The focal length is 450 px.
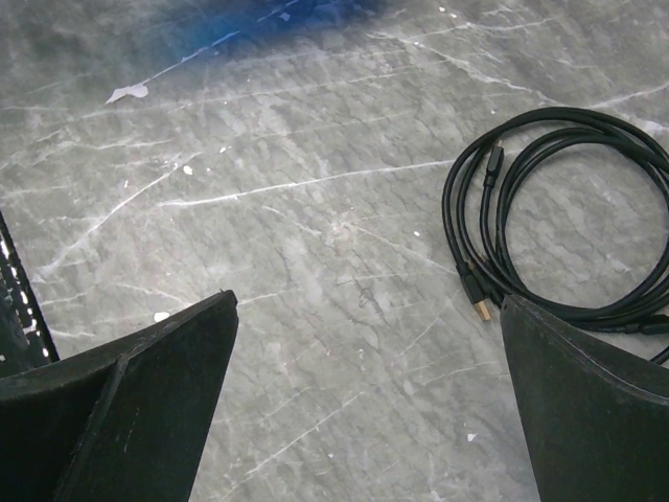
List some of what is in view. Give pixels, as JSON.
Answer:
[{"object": "coiled cable", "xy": [469, 292]}]

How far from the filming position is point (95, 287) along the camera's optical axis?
13.10 inches

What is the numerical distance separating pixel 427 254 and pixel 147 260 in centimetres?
19.4

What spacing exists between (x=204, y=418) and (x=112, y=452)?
0.140ft

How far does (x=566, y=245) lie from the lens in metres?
0.289

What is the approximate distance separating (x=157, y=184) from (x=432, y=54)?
0.224m

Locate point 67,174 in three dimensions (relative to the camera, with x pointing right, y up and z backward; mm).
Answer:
(-196, 57, -356)

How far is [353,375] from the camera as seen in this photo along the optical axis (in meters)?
0.293

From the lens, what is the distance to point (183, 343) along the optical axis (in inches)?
4.57

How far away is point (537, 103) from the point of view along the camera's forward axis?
1.027 ft

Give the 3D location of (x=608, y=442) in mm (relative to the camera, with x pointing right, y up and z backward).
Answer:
(47, -33, -73)

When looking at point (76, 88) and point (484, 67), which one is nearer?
point (484, 67)

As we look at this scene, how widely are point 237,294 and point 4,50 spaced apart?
283 millimetres

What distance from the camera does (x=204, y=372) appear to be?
129 mm

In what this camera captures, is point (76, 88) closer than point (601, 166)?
No

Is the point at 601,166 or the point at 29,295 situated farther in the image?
the point at 29,295

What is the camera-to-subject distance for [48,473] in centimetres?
7.3

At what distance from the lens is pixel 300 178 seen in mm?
327
